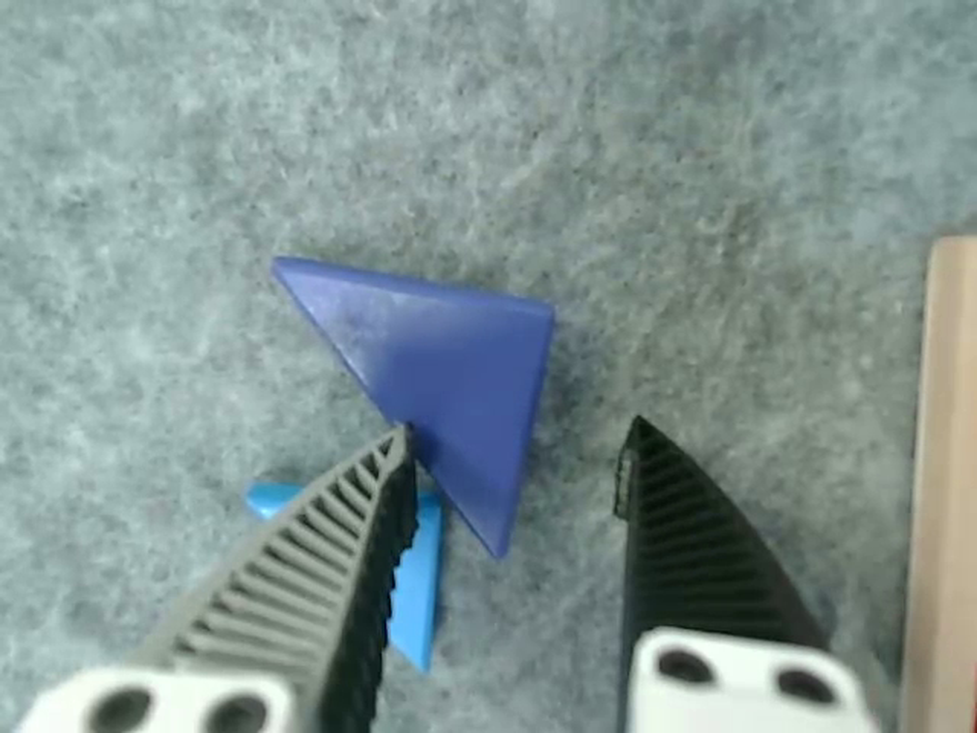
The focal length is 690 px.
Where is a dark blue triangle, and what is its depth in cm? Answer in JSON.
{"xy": [444, 359], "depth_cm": 10.6}
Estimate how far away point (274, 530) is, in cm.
9.0
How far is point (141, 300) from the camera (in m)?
0.110
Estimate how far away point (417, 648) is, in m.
0.120
